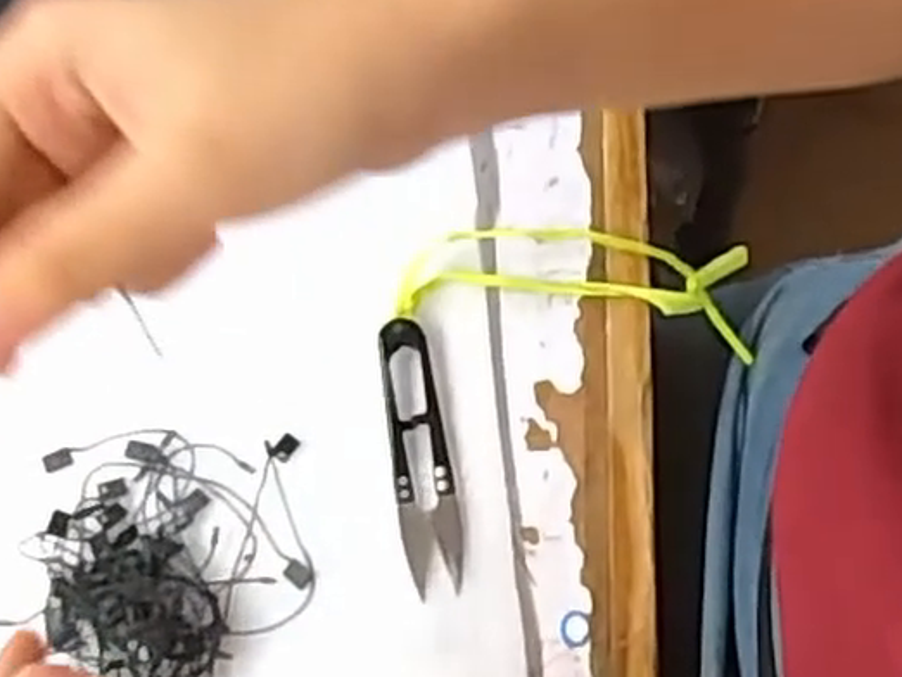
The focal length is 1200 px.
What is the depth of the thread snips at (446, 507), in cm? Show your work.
Edges: (414, 320), (454, 589)
Real size ≈ 10.1 cm
Apparent size = sqrt((454 - 414)^2 + (589 - 320)^2) = 272 px
Depth = focal length * real size / apparent size = 1200 * 10.1 / 272 = 44.6 cm
